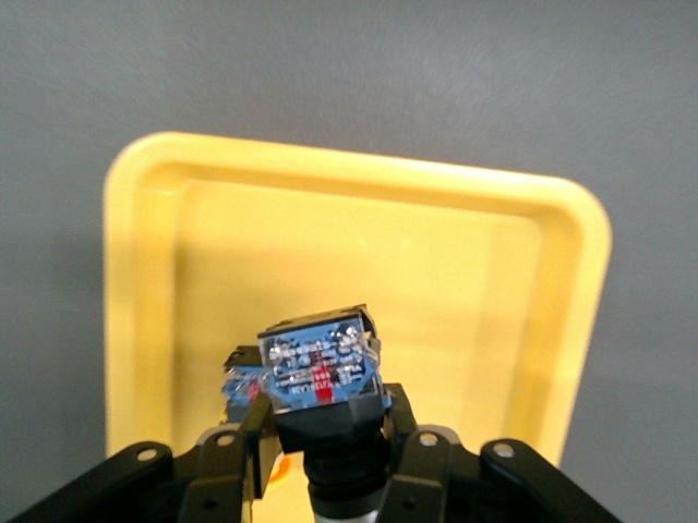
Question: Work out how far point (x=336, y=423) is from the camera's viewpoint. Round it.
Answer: 13cm or so.

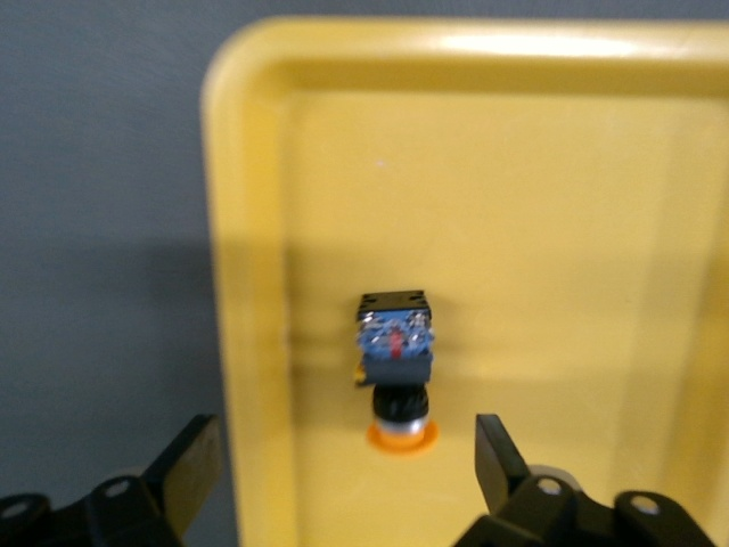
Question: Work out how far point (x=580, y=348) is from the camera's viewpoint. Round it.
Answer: 24cm or so.

